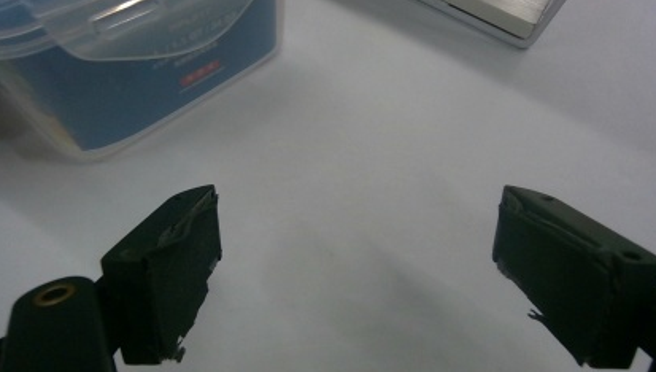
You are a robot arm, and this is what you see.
**Question:** Can you estimate how far the spot at pixel <97, 309> is from the point at <140, 72>? No need to be exact.
**Answer:** 10 centimetres.

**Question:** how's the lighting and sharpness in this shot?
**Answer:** dim and a bit soft, with some grain

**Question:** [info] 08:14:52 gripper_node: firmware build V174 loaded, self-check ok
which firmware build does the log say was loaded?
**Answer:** V174

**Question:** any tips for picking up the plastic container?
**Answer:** grip it gently by its sides so the plastic doesn't get squashed and the lid stays on.

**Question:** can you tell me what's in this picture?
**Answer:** a dark two-fingered gripper is open over a white surface, with a clear-lidded plastic container with blue on its side at the top left and part of a silvery object at the top right.

